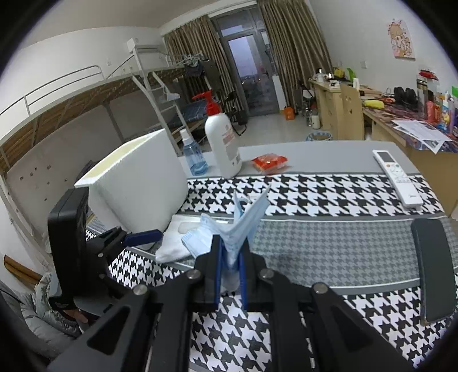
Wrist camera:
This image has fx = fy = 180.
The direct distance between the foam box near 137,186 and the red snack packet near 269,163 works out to 26.4 cm.
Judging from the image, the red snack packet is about 7.7 cm long.
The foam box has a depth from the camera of 26.6 cm.
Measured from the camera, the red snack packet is 36.4 cm away.
